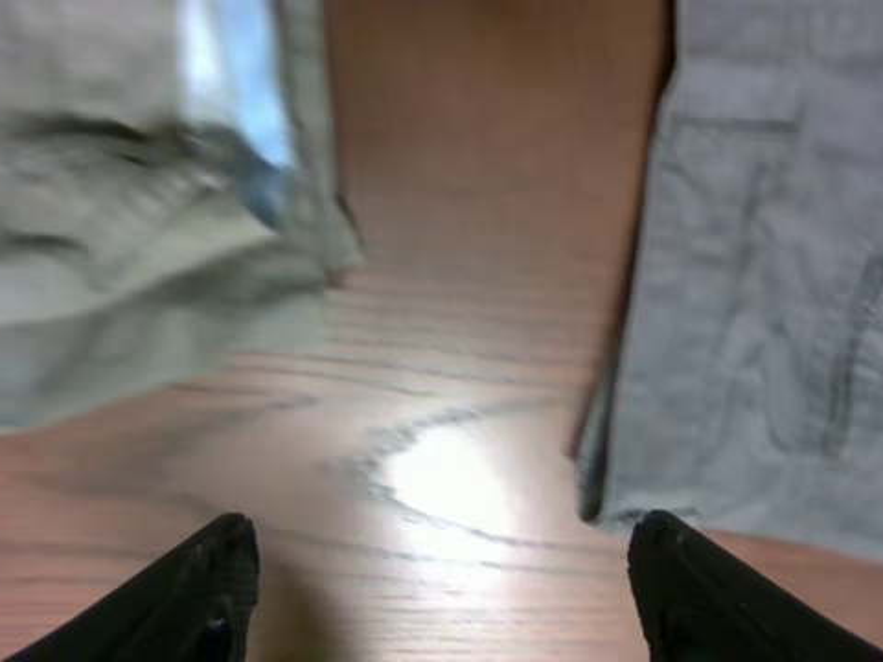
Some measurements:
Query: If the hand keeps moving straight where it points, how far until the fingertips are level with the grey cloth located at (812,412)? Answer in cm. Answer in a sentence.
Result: In the pointing direction, the distance still to close between the jaws and the grey cloth located at (812,412) is 14.8 cm.
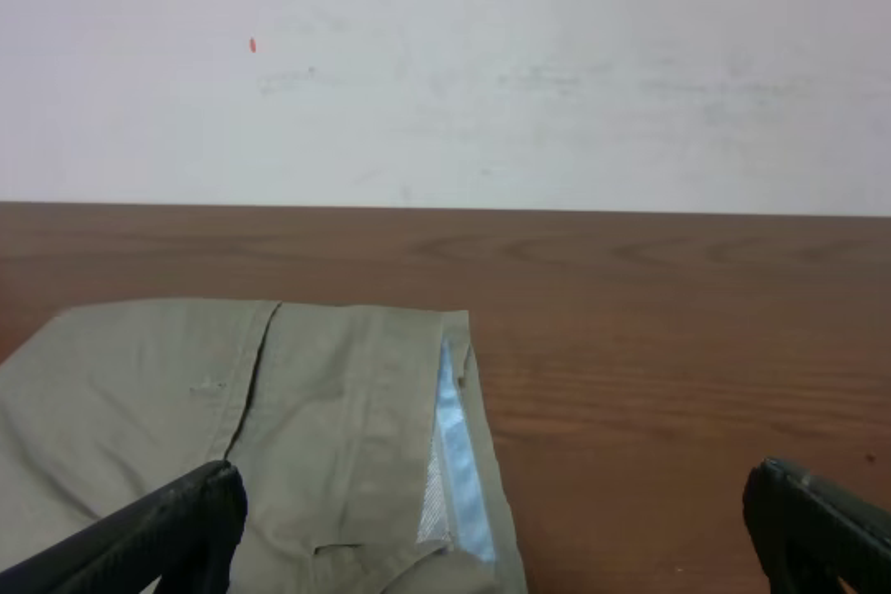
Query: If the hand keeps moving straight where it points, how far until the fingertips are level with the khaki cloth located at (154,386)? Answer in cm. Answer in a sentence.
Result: In the pointing direction, the distance still to close between the jaws and the khaki cloth located at (154,386) is 17.3 cm.
